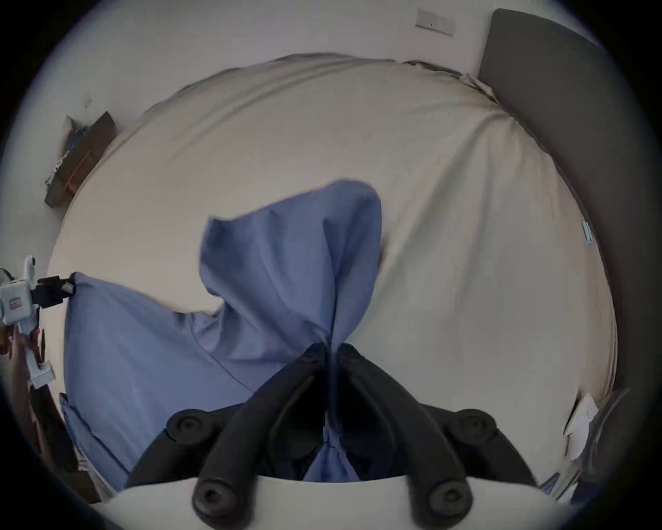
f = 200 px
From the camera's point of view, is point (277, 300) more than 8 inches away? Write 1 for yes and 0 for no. 0
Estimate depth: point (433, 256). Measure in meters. The camera is 0.15 meters from point (433, 256).
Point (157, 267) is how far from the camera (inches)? I'd estimate 6 inches.
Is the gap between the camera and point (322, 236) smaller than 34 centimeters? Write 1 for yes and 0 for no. 1
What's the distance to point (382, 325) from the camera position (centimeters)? It's 13 centimeters away.
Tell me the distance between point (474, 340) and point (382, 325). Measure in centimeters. Approximately 8 centimeters.
